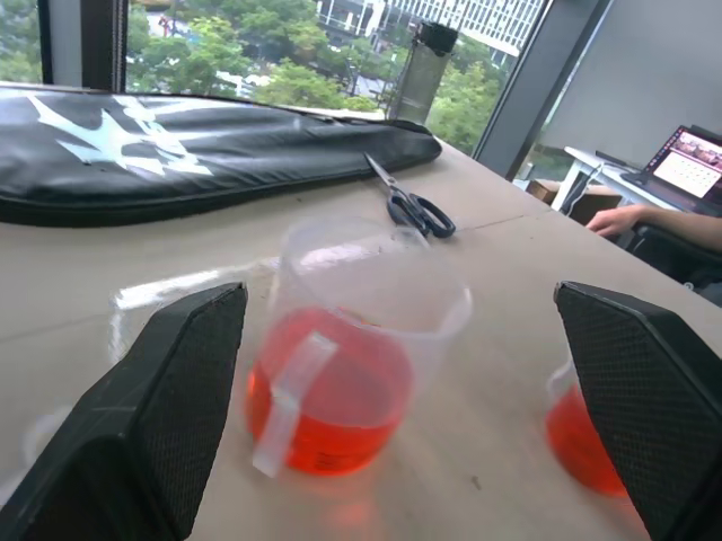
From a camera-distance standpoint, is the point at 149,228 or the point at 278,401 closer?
the point at 278,401

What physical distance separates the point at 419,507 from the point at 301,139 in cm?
41.1

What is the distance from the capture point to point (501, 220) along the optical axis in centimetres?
59.7

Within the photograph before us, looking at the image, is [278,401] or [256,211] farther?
[256,211]

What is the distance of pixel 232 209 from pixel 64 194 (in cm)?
12.9

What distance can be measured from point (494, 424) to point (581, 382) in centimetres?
19.6

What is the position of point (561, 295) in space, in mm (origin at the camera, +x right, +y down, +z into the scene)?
(47, 5, 104)

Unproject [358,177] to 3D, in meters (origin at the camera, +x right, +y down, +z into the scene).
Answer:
(-0.005, -0.114, 0.533)

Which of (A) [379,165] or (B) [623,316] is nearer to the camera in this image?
(B) [623,316]

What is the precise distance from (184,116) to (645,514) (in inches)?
19.13

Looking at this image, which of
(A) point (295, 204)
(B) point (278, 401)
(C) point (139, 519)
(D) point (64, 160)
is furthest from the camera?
(A) point (295, 204)

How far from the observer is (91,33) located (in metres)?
0.618

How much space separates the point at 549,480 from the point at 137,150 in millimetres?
402

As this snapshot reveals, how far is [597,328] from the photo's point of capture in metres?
0.086

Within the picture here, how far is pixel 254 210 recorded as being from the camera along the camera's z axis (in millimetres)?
410

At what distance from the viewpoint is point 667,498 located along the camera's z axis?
0.066 metres

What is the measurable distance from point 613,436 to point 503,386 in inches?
9.31

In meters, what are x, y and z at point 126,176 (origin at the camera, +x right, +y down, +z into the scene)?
(-0.188, -0.077, 0.354)

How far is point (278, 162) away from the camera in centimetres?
45.3

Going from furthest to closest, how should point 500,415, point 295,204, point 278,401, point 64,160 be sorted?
1. point 295,204
2. point 64,160
3. point 500,415
4. point 278,401

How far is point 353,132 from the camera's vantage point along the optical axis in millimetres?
577

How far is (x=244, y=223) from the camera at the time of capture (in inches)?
15.21

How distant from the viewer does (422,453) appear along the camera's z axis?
0.769ft
